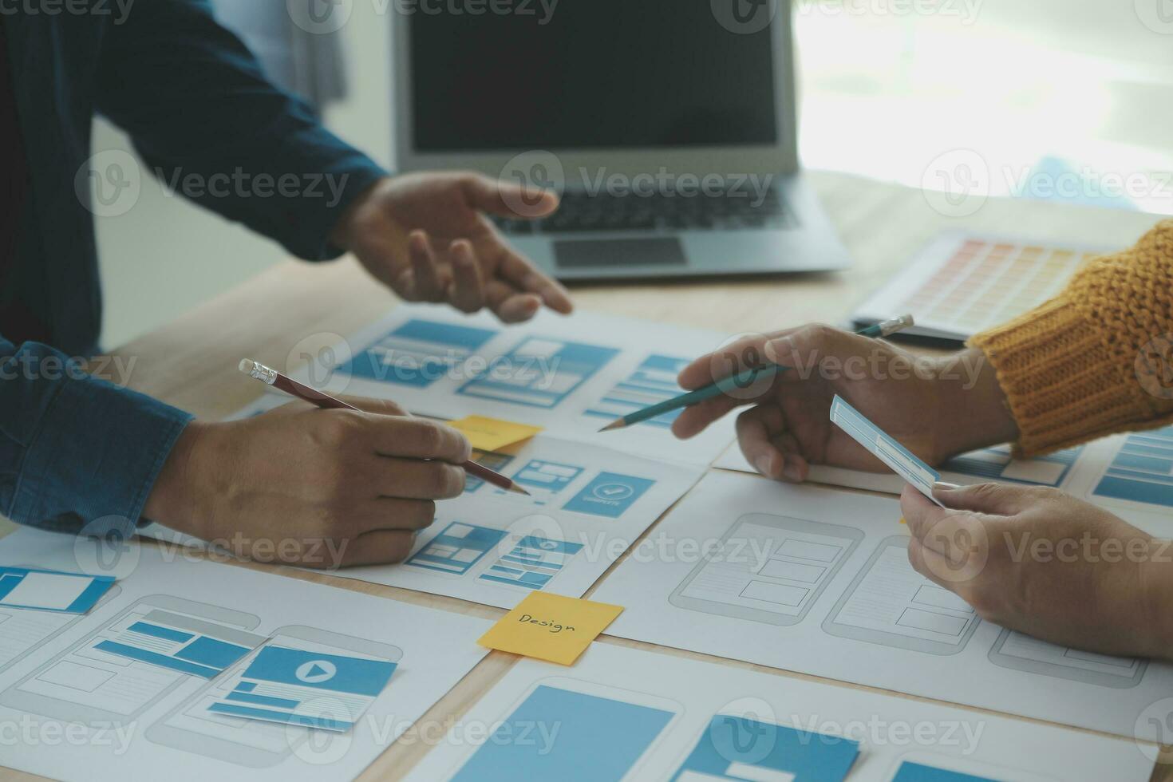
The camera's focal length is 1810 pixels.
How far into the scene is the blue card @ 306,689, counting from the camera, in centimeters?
The estimated depth of the blue card @ 306,689 from the camera is 71.1 centimeters.
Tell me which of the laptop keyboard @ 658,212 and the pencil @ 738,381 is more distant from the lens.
Seen from the camera, of the laptop keyboard @ 658,212 and the pencil @ 738,381 the further one is the laptop keyboard.
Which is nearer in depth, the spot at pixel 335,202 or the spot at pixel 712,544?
Measured from the camera, the closer of the spot at pixel 335,202 and the spot at pixel 712,544 is the spot at pixel 712,544.
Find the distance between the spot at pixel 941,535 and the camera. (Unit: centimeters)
Seen from the camera, the spot at pixel 941,535 lies at a depth of 74.6 centimeters.
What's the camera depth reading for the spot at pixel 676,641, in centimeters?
The spot at pixel 676,641 appears at a camera distance of 73.6 centimeters.
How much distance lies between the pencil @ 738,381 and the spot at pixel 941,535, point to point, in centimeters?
The 3D distance between the pencil @ 738,381 and the spot at pixel 941,535 comes to 16.2 centimeters.
